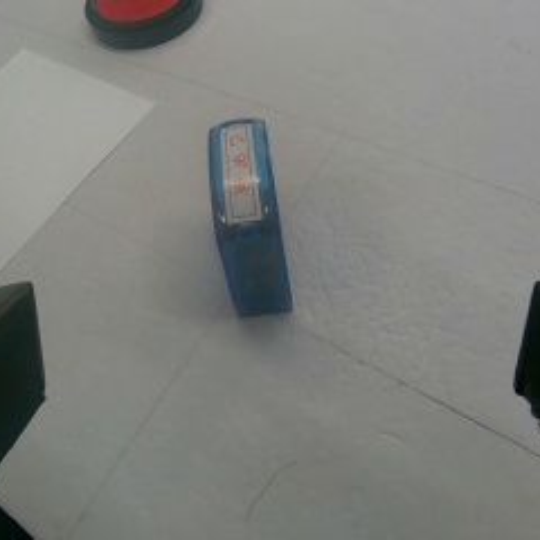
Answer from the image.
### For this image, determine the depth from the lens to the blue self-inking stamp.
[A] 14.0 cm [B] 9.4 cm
[A] 14.0 cm

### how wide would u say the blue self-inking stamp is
1.8 cm

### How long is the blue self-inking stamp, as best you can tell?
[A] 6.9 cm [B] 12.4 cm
[A] 6.9 cm

